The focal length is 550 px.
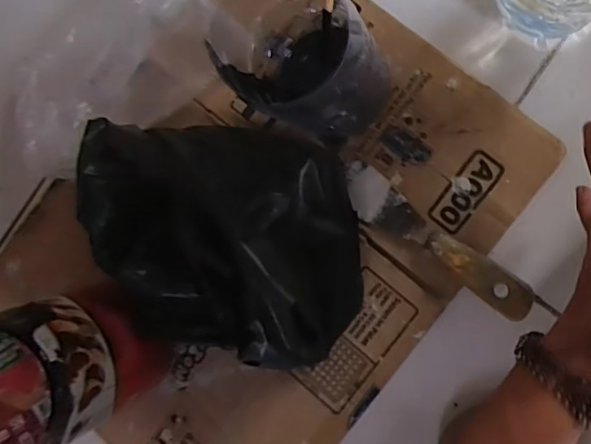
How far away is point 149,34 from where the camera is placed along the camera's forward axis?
477 mm

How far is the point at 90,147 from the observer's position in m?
0.429

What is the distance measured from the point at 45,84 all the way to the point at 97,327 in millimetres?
218

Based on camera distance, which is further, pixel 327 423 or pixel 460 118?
pixel 327 423

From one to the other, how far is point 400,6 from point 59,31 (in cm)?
29.6

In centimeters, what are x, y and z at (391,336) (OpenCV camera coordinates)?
(7.8, 8.7, 43.9)

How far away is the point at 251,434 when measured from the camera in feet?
1.575

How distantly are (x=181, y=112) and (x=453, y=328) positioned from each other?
0.272 meters

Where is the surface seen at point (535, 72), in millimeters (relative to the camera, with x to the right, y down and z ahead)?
(188, -116, 397)

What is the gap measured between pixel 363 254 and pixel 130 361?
0.181 metres

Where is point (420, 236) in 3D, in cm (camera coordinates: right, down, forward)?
(9.7, 1.1, 41.8)

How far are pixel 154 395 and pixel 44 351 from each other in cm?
14.8

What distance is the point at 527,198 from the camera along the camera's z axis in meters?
0.402

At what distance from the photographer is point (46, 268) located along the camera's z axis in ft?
1.757

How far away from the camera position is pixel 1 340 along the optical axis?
0.393 m

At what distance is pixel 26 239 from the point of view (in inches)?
21.17

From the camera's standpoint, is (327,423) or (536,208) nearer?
(536,208)

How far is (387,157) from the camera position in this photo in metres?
0.430

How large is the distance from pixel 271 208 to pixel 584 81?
0.844 ft

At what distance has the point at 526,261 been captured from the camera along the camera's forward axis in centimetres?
41.1
